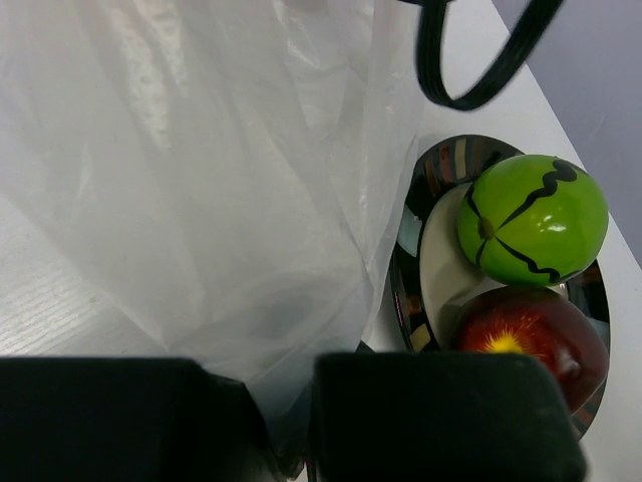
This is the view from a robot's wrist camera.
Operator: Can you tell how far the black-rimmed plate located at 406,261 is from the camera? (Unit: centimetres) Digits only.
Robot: 22.3
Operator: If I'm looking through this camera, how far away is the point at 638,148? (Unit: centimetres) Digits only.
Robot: 41.4
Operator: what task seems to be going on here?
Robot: Looks like the gripper is handling a plastic bag beside a plate of fruit, maybe to bag it.
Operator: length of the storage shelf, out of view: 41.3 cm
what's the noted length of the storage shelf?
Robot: 41.3 cm
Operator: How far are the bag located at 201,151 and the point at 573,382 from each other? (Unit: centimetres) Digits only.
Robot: 22.3
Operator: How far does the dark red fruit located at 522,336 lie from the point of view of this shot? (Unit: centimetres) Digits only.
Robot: 18.9
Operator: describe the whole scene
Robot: A translucent plastic bag fills much of the left and middle of the view, running down to the dark gripper jaws at the bottom edge. To the right, on a white surface, a dark patterned-rim plate holds a shiny green fruit with black wavy lines and a dark red one with a yellow patch. A black strap-like loop hangs in at the top.
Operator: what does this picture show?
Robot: A wrist-camera view of a translucent plastic bag by dark gripper jaws, next to a dark-rimmed plate holding a green fruit with black squiggles and a dark red fruit.
